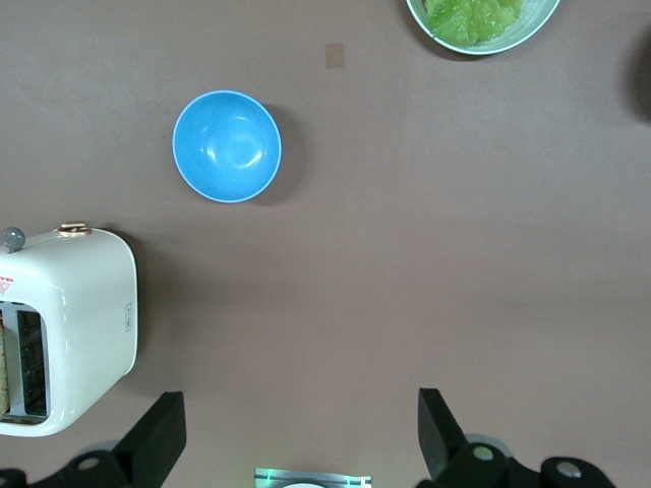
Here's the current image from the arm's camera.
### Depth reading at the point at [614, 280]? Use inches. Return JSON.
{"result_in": 22.1}

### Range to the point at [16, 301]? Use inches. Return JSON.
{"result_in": 16.3}

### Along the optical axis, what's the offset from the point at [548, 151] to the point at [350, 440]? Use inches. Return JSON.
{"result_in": 4.3}

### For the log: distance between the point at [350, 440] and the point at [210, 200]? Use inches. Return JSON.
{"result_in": 17.1}

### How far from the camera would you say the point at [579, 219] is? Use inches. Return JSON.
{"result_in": 21.4}

